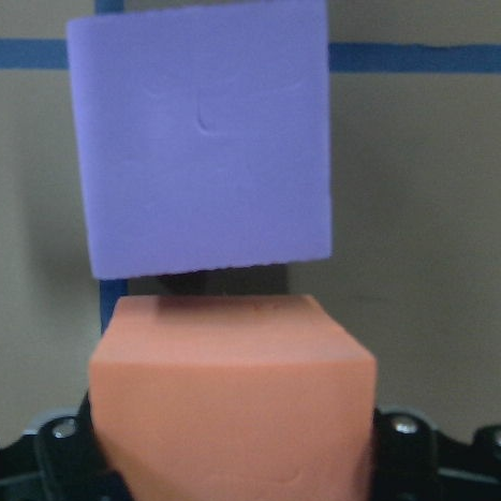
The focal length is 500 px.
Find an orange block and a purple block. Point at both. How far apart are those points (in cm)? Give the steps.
Orange block: pixel (234, 408), depth ≈ 11.4 cm
Purple block: pixel (202, 150), depth ≈ 11.4 cm
Gap in the image plane ≈ 5.9 cm
Depth gap = 11.4 - 11.4 = 0.0 cm
Straight-line distance = sqrt(gap in the image plane^2 + depth gap^2) = sqrt(5.9^2 + 0.0^2) = 5.9 cm
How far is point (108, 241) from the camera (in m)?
0.118
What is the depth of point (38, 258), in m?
0.183
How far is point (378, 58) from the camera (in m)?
0.172
